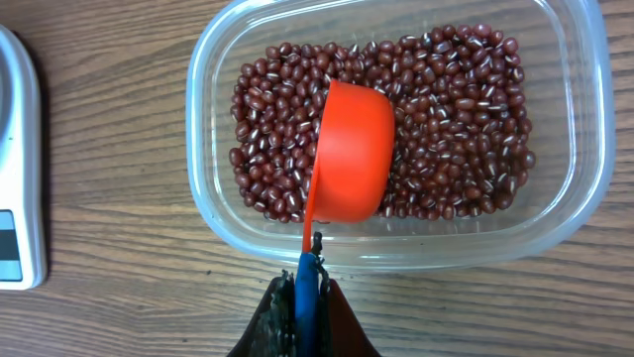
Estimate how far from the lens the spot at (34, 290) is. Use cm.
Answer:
25.8
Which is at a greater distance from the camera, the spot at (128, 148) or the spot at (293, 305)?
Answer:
spot at (128, 148)
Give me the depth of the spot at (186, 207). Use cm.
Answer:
22.6
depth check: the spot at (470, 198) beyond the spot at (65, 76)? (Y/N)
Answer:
N
